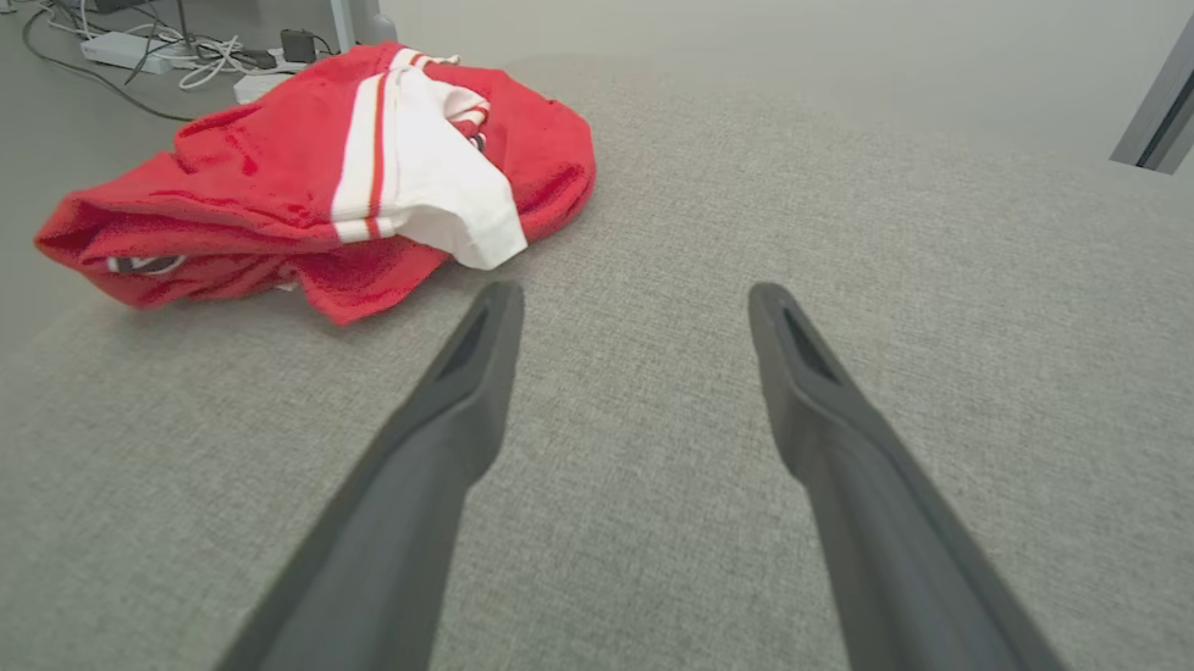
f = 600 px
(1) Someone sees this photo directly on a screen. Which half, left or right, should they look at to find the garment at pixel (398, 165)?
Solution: Left.
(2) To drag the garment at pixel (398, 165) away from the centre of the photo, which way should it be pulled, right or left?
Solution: Left.
